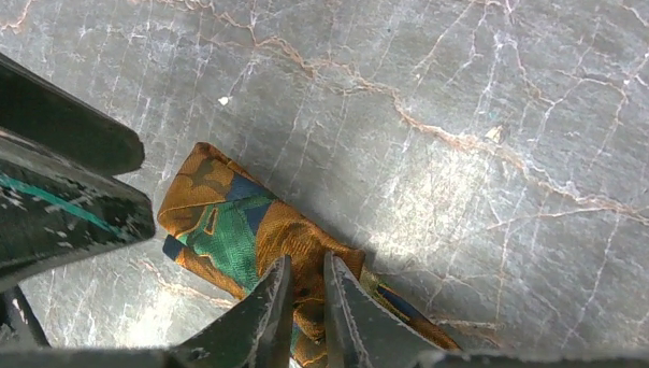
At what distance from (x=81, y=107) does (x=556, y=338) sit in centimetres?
15.8

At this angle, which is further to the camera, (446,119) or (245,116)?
(245,116)

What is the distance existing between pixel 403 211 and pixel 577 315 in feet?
0.186

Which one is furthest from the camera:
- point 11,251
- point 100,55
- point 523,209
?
point 100,55

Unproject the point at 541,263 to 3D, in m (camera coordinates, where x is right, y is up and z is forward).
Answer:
(0.060, -0.022, 0.129)

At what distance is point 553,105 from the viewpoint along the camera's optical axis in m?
0.132

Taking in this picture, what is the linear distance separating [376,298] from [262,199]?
50 mm

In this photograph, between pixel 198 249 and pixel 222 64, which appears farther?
pixel 222 64

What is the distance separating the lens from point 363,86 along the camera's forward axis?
0.161 metres

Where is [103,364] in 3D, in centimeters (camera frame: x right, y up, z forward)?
(-1.6, -1.3, 3.3)

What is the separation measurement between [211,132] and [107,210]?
0.266 feet

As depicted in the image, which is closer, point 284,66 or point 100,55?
point 284,66

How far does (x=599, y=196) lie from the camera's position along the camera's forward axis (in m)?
0.125

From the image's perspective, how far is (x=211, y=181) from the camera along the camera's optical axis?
0.533ft

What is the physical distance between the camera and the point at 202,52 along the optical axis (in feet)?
0.653

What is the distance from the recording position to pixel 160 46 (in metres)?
0.212

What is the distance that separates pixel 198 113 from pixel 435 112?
101mm

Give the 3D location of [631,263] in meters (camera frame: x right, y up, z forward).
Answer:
(0.079, -0.020, 0.120)

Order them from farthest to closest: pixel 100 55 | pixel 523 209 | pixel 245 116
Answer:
pixel 100 55, pixel 245 116, pixel 523 209

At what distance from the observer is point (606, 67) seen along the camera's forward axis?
0.419ft

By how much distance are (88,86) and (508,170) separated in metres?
0.204

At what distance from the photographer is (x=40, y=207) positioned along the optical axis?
109 millimetres

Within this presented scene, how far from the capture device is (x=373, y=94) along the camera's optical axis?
0.159m
